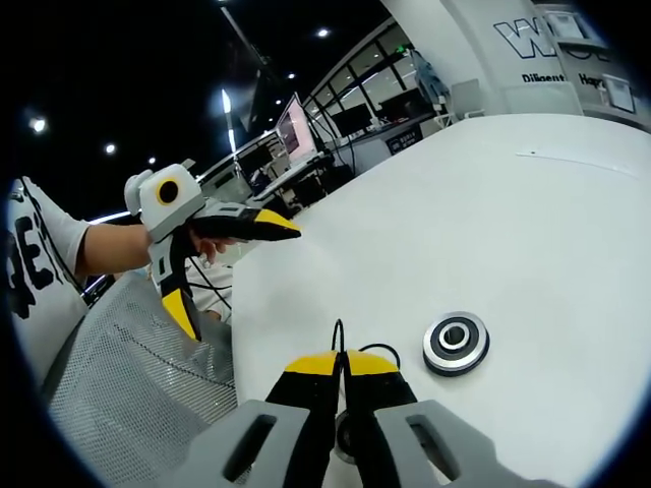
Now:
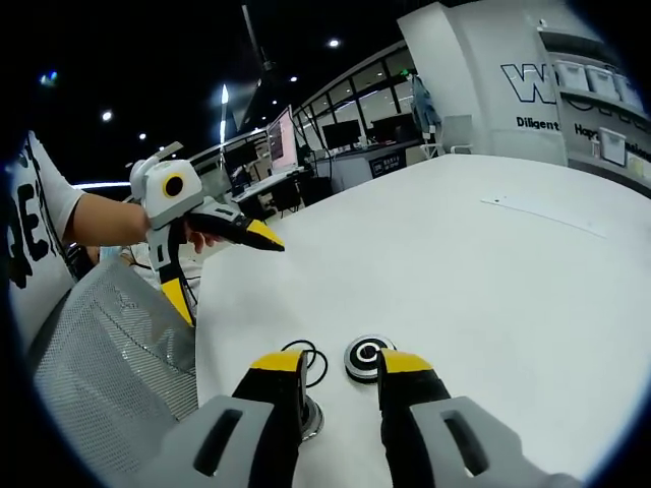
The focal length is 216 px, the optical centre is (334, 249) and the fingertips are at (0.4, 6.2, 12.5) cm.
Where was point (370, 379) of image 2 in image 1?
[458, 369]
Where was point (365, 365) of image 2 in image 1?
[451, 353]
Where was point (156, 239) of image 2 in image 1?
[157, 252]
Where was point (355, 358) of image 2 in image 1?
[437, 345]
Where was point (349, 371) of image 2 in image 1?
[429, 362]
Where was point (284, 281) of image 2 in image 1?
[316, 273]
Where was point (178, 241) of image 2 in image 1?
[189, 252]
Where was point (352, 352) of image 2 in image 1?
[433, 337]
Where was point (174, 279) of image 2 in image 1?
[175, 290]
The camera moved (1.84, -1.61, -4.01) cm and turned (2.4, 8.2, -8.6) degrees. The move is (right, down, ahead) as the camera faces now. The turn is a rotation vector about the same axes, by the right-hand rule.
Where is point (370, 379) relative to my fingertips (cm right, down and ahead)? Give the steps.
Same point in image 1: (458, 369)
Lens distortion: too large to triangulate
Depth by eye: about 14.4 cm
Right of the camera: about 2.8 cm
Down from the camera: about 10.2 cm
Offset = (right, down, depth) - fingertips = (2.8, 10.2, 14.4) - (0.4, 6.2, 12.5) = (2.4, 4.0, 1.9) cm
If I closed now, would that point be between the fingertips? no
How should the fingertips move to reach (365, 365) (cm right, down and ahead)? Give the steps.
Same point in image 1: (451, 353)
Lens distortion: too large to triangulate
Depth by eye: about 14.8 cm
Right of the camera: about 2.4 cm
Down from the camera: about 9.0 cm
Offset = (right, down, depth) - fingertips = (2.4, 9.0, 14.8) - (0.4, 6.2, 12.5) = (2.0, 2.8, 2.3) cm
If I closed now, would that point be between the fingertips? no
